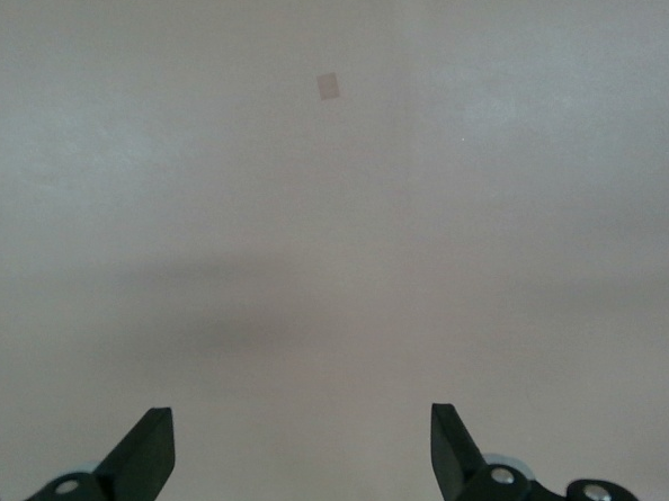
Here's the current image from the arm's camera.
Tell me the distance from the viewpoint to the spot at (413, 434). Use millimetres. Format: JSON
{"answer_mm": 614}
Depth comparison between the spot at (8, 394) and the spot at (391, 149): which is farther? Format: JSON
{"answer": "spot at (8, 394)"}
camera to the spot at (330, 328) distance pls
Use millimetres. Format: JSON
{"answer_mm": 588}
How far is the spot at (8, 394) located from the spot at (151, 305), in millimetres? Format: JSON
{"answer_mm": 267}
What is the depth value of the spot at (137, 53), in millimetres? Format: JSON
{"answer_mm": 530}
